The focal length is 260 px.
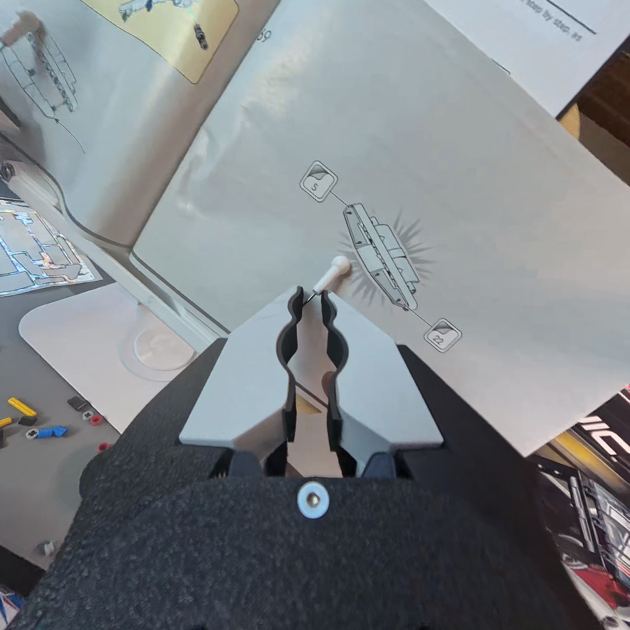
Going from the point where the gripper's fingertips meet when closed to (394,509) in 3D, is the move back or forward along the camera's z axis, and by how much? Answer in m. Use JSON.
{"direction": "back", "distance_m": 0.104}

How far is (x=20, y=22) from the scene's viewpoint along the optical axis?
0.517 feet

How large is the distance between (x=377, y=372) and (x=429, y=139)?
0.125 metres

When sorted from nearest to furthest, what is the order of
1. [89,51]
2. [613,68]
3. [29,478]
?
1. [89,51]
2. [29,478]
3. [613,68]

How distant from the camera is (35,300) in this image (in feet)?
0.922

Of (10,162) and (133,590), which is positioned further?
(10,162)

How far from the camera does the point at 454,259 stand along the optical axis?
0.143 m

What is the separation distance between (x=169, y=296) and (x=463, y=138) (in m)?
0.185

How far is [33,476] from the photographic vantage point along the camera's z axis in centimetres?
20.3

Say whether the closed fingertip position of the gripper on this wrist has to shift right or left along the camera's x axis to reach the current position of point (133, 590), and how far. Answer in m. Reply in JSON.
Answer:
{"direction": "left", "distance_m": 0.027}

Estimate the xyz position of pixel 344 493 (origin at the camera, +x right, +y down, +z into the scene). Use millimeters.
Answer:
(6, 34, 50)

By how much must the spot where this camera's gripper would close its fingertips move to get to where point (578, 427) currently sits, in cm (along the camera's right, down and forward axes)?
(20.1, 10.0, 5.0)

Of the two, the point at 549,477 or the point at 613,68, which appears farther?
the point at 613,68

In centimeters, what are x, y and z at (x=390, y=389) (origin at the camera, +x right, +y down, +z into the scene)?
(2.2, 2.2, 7.7)

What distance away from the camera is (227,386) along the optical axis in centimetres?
7.7

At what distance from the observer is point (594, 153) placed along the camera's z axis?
10.717 ft

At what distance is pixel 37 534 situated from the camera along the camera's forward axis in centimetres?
18.6

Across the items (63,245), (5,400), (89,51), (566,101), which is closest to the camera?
(566,101)

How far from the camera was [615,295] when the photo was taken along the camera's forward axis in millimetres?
132

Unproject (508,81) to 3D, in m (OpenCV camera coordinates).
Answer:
(0.092, -0.110, 0.125)

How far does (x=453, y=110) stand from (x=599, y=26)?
0.080m

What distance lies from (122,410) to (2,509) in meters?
0.089

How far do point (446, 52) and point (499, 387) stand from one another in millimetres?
174

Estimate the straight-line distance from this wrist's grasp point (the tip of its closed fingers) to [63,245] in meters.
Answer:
0.378

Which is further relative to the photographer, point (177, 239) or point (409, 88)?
point (177, 239)

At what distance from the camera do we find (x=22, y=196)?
0.168 m

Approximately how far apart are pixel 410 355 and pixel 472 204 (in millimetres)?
98
